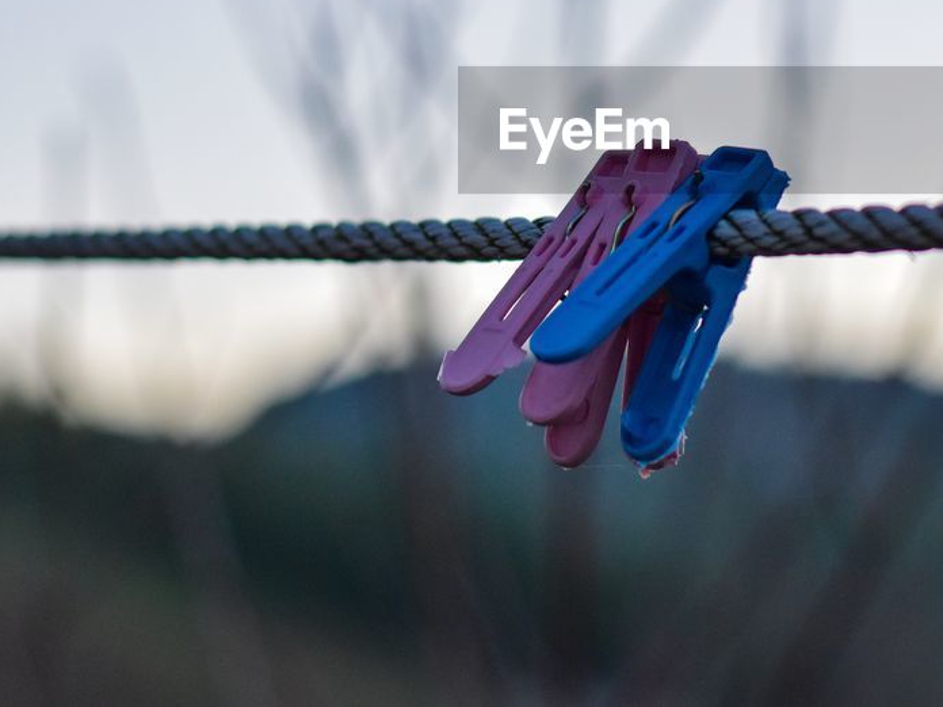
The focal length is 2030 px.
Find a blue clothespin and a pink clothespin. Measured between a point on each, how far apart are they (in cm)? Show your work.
Blue clothespin: pixel (687, 291), depth ≈ 45.3 cm
Pink clothespin: pixel (552, 281), depth ≈ 44.7 cm
Gap in the image plane ≈ 3.0 cm
Depth gap = 45.3 - 44.7 = 0.6 cm
Straight-line distance = √(gap in the image plane² + depth gap²) = √(3.0² + 0.6²) = 3.1 cm
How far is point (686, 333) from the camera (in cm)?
45.2
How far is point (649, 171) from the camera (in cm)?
46.5
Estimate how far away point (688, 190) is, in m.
0.46
